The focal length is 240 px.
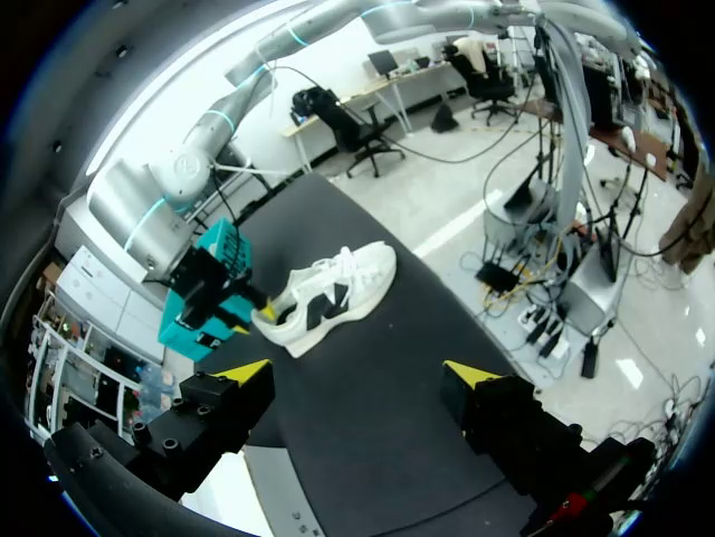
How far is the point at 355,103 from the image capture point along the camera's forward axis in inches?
101.25

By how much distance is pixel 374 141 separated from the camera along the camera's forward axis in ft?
8.40

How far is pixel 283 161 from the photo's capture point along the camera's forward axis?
9.556 ft

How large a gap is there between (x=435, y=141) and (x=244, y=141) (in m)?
2.39

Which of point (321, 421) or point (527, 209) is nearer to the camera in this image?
point (321, 421)

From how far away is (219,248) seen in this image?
59.3 cm

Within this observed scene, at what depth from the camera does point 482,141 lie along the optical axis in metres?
1.92

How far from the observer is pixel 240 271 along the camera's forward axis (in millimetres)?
644

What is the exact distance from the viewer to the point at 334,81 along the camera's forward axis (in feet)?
7.90

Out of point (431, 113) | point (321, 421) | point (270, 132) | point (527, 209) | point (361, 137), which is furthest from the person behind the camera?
point (431, 113)

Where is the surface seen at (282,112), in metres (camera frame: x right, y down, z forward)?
(-1.008, -2.140, 2.468)

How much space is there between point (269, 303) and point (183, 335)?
1.139 ft

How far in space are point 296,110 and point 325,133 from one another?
0.59 meters

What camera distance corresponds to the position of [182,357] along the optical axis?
6.719 feet

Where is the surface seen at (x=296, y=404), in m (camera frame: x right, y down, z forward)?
(-0.113, 0.237, 0.376)

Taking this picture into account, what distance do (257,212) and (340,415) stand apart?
97.4 centimetres

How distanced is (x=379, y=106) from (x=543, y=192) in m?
2.88

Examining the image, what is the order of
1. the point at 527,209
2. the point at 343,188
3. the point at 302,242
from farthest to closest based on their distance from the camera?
the point at 343,188 → the point at 527,209 → the point at 302,242

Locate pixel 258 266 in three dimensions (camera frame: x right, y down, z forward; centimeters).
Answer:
(-31.8, -2.5, 70.7)

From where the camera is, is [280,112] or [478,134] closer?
[478,134]

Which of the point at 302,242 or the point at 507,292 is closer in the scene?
the point at 302,242

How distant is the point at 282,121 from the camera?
2.55m

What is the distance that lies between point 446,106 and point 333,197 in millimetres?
2442
